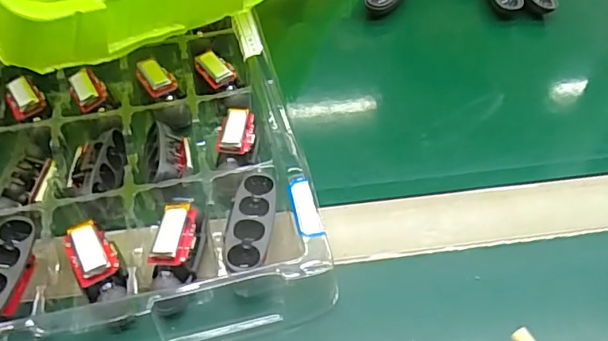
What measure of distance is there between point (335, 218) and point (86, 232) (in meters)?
0.140

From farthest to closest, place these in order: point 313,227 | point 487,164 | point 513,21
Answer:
1. point 513,21
2. point 487,164
3. point 313,227

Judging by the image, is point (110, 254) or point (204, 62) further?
point (204, 62)

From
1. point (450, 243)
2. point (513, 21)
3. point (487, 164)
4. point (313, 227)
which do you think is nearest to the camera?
point (313, 227)

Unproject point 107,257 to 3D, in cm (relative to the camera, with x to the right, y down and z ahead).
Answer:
(-10.1, 4.5, 27.0)

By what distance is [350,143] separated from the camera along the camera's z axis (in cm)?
36.9

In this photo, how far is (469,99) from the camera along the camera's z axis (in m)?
0.403

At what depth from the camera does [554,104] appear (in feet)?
1.316

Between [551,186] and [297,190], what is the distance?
6.65 inches

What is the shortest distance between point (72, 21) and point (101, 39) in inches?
0.78

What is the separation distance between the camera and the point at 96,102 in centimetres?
35.7

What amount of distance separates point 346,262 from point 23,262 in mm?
172

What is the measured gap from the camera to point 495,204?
32.7 centimetres

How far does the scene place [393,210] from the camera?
12.78 inches

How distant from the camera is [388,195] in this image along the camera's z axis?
339 millimetres

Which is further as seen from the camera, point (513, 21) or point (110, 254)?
point (513, 21)

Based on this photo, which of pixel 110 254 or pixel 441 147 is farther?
pixel 441 147

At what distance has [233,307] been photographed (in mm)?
287

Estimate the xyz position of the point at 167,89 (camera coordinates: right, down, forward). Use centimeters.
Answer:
(-9.6, -5.7, 36.7)

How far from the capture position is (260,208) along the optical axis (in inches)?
11.61

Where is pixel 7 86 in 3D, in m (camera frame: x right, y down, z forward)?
(-0.203, -0.058, 0.359)

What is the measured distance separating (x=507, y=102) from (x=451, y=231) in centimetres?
13.8
